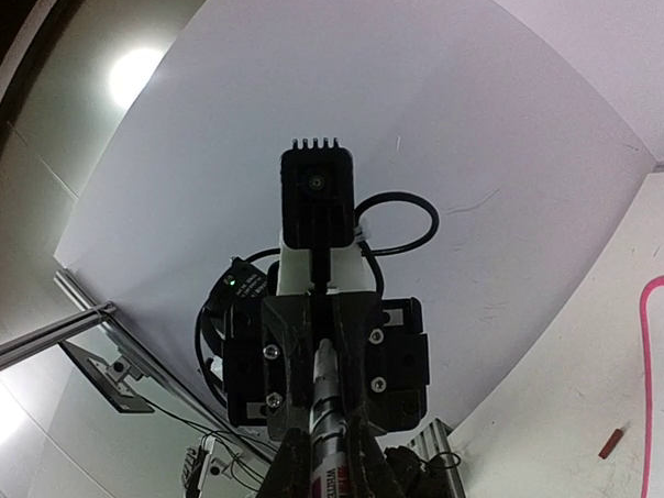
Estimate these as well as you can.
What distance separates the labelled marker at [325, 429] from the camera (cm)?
Depth: 8.8cm.
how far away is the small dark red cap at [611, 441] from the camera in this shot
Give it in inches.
Close to 13.4in.
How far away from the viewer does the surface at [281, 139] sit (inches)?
I'd say 27.2in.
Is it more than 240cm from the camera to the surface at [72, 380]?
nope
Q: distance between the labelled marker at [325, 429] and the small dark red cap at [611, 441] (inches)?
Close to 18.7in.
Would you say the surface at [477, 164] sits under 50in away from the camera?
yep
